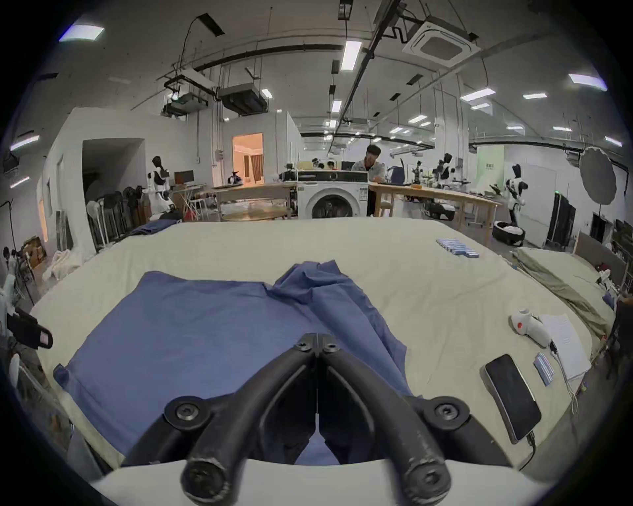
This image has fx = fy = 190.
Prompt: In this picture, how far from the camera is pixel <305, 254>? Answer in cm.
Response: Pixel <305, 254> sits about 59.0 centimetres away.

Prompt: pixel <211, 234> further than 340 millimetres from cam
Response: Yes.

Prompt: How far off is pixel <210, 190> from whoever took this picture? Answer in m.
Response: The camera is 1.578 metres from pixel <210, 190>.

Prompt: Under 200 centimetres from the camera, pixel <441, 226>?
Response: Yes.

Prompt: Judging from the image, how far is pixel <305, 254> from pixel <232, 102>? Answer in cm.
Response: Estimated: 586.8 centimetres.

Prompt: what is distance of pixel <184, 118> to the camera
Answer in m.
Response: 4.100 metres from the camera.

